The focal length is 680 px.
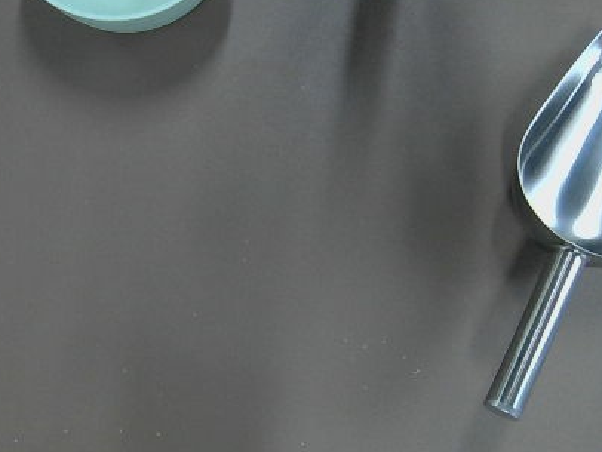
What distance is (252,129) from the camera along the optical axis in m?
0.427

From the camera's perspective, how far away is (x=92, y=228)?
0.415 metres

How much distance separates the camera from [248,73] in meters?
0.433

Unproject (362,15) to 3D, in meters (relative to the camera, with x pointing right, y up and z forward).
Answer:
(0.038, 0.132, 0.440)

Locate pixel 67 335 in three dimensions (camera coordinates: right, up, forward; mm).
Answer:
(-141, -66, 403)

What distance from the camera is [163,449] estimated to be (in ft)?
1.283

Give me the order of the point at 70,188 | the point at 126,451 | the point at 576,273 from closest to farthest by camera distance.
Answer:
1. the point at 576,273
2. the point at 126,451
3. the point at 70,188

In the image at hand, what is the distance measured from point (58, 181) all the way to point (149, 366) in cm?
12.9

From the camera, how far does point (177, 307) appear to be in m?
0.406

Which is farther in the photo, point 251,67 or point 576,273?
point 251,67

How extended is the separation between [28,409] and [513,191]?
318 millimetres

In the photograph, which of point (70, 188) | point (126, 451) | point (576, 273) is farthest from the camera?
point (70, 188)

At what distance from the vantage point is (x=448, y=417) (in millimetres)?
396

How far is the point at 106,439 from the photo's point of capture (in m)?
0.392

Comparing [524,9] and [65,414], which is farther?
[524,9]

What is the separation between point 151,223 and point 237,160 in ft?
0.214

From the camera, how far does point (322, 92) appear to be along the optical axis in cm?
43.1

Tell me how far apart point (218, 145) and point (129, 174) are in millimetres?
58

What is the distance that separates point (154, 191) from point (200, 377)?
0.383ft

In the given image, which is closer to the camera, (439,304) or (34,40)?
(439,304)

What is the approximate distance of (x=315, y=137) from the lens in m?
0.426

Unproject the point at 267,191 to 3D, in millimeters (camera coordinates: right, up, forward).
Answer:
(-21, 21, 419)

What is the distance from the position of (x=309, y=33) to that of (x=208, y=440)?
258 mm
